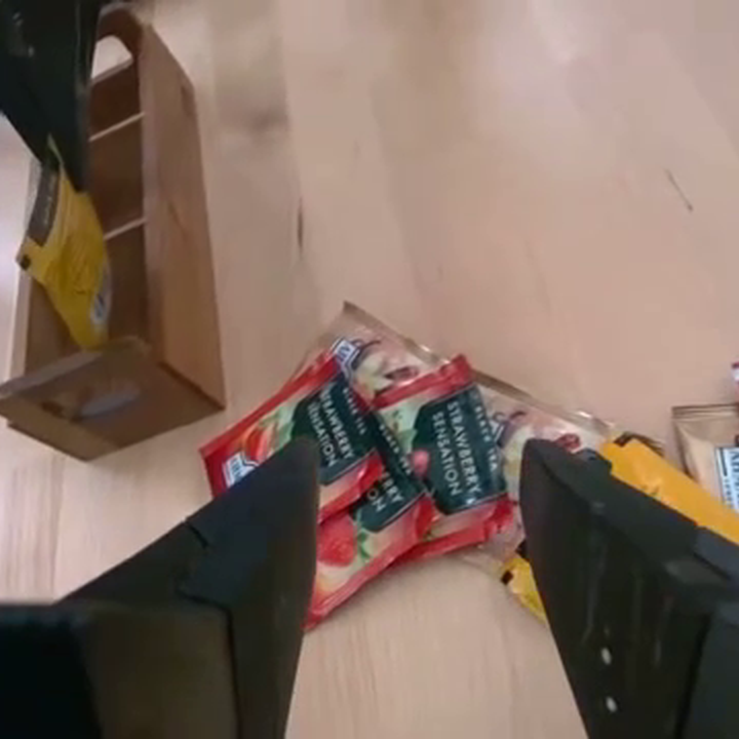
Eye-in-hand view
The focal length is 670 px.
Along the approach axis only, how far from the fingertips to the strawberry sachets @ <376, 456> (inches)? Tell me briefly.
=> 4.9 in along the approach axis.
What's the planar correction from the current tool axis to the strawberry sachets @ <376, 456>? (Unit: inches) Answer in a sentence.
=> Shift 0.2 in to the left and 2.5 in down.
